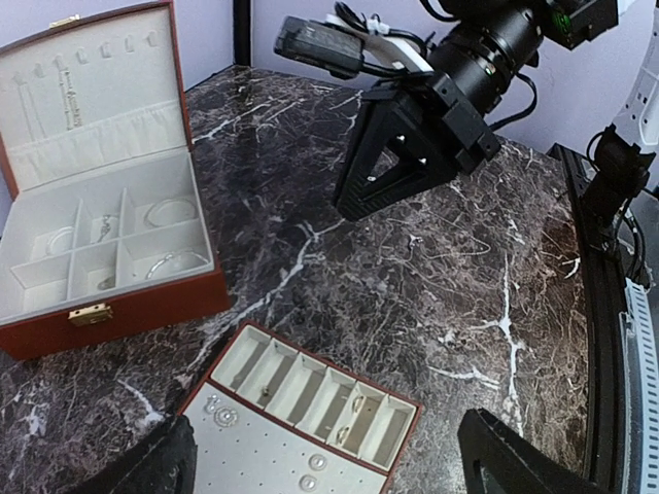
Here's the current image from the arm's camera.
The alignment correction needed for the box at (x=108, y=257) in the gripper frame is 215 mm left and 47 mm down.
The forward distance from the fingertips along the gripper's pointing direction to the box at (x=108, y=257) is 215 mm.
